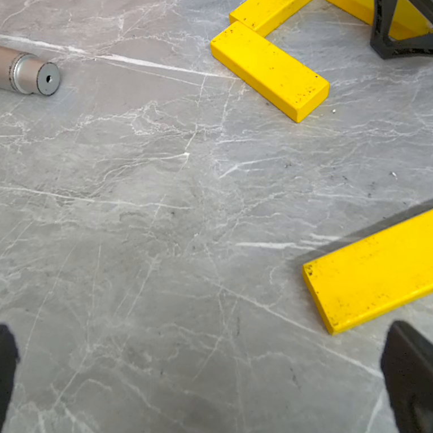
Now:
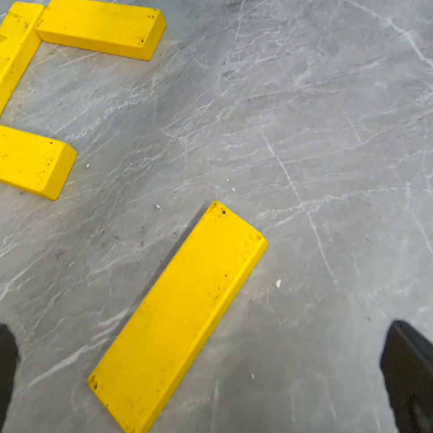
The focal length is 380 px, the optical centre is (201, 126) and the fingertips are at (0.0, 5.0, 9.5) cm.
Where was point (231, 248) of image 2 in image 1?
out of view
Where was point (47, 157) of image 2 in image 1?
[309, 86]
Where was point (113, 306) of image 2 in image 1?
[328, 228]
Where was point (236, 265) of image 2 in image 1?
out of view
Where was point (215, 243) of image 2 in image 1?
out of view
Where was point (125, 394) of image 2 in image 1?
[336, 294]
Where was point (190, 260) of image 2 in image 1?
[429, 228]
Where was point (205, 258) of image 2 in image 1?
out of view
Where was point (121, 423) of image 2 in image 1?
[327, 311]
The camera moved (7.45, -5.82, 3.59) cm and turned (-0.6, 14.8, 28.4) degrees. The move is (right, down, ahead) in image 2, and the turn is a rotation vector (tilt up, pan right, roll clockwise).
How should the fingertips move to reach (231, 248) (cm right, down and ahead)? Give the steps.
In image 1: out of view, so can't triangulate
Estimated depth ~ 17.0 cm
Right of the camera ~ 1.3 cm
Down from the camera ~ 5.1 cm
From the fingertips = (right, down, depth) - fingertips = (1.3, 5.1, 17.0) - (0.0, 5.0, 9.5) = (1.3, 0.1, 7.5) cm
Between the fingers? no
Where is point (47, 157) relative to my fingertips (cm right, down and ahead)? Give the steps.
In image 1: (309, 86)
Lens distortion: small
Corrected for the turn = (309, 86) rotated by (0.6, -14.8, -28.4) degrees = (180, 62)
Disparity in x = 180 - 47 = 133 px
Pixels from centre = 180 - 201 = -21 px
Depth = (focal length * move right - pixels from centre * move ahead) / disparity = (380 * 7.45 - (-21) * 3.59) / 133 = (2831 - (-75.39)) / 133 = 2906.39 / 133 = 21.9 cm
Right of the camera = (x - centre x) * depth / focal length = (47 - 201) * 21.9 / 380 = -8.9 cm
Down from the camera = (y - centre y) * depth / focal length = (157 - 126) * 21.9 / 380 = 1.8 cm
From the fingertips = (right, down, depth) - fingertips = (-8.9, 1.8, 21.9) - (0.0, 5.0, 9.5) = (-8.9, -3.2, 12.4) cm
Between the fingers? no
